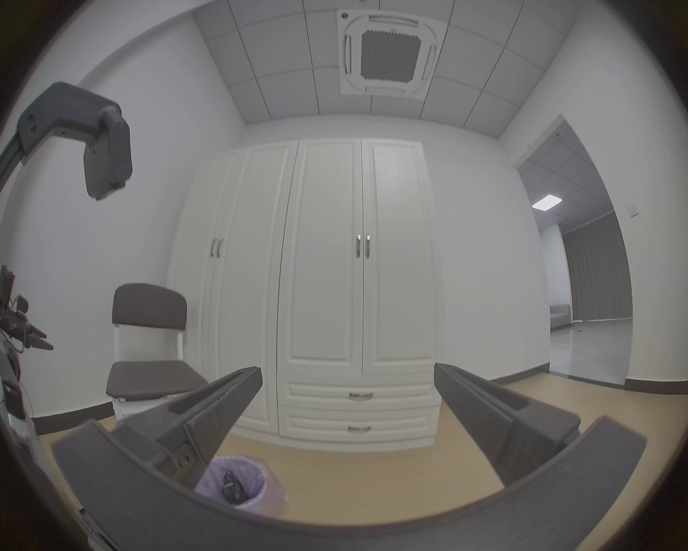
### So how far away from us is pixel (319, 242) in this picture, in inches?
35.3 inches

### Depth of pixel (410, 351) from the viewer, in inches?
31.4 inches

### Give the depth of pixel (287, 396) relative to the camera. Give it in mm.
769 millimetres

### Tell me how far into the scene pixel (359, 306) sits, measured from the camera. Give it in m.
0.840 metres

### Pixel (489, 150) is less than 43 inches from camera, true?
no

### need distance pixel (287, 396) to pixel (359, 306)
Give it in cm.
55.9 centimetres

